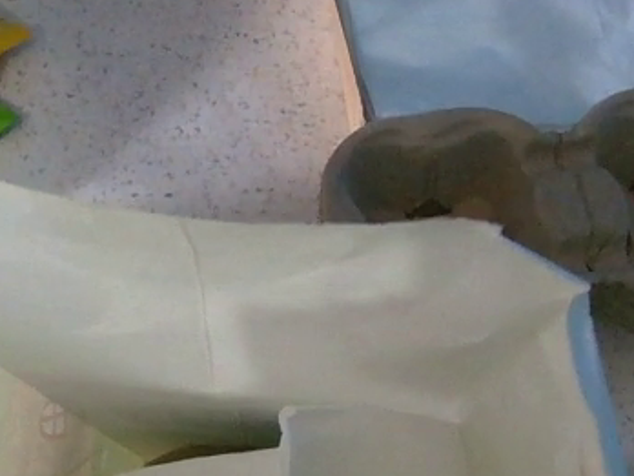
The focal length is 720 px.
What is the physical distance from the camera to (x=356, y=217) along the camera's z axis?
0.300m

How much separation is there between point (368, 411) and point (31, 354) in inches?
2.83

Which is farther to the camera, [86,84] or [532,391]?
[86,84]

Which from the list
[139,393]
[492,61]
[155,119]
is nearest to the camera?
[139,393]

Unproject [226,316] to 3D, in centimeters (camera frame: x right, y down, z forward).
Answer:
(-1.5, 1.3, 11.4)

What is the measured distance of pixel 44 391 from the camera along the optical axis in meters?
0.180

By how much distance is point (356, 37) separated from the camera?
1.272 feet

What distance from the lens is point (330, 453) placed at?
14.9 centimetres

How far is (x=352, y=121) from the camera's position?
0.379 meters

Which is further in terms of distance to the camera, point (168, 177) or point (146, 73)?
point (146, 73)

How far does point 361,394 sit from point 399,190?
0.650ft

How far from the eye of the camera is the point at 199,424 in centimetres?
17.9

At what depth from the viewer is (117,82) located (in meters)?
0.423

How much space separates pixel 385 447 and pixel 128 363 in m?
0.056

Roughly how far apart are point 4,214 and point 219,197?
29.2cm

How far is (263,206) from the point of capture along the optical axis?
0.389 meters

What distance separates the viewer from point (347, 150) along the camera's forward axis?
312 mm

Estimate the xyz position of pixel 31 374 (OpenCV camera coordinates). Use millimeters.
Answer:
(-67, 32, 164)

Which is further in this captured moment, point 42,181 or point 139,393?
point 42,181

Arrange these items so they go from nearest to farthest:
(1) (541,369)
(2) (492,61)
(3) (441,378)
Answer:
(1) (541,369) < (3) (441,378) < (2) (492,61)

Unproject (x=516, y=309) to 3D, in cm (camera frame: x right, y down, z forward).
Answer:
(2.8, 1.0, 10.2)

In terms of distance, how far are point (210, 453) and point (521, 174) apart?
7.22 inches
